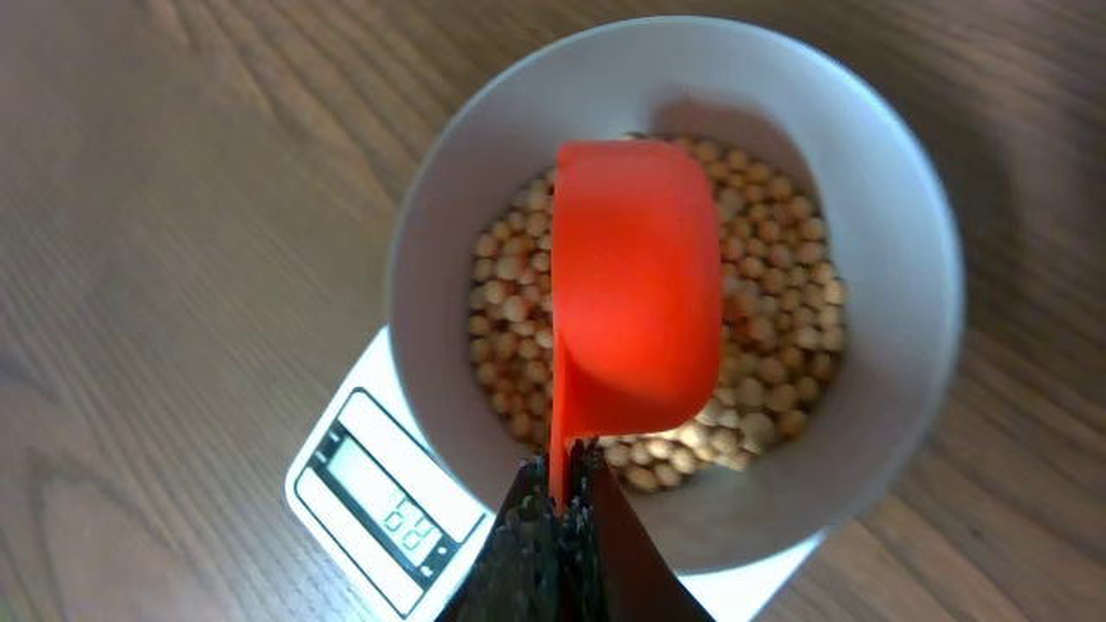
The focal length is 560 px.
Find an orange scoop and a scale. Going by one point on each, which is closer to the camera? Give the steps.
Orange scoop: pixel (635, 222), depth ≈ 9.8 cm
Scale: pixel (386, 510), depth ≈ 20.2 cm
Compare the depths: 9.8 < 20.2
Answer: orange scoop
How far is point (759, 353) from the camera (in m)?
0.14
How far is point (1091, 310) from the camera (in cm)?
16.3
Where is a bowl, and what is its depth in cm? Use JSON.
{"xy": [704, 76], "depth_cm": 13.1}
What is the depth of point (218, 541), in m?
0.24
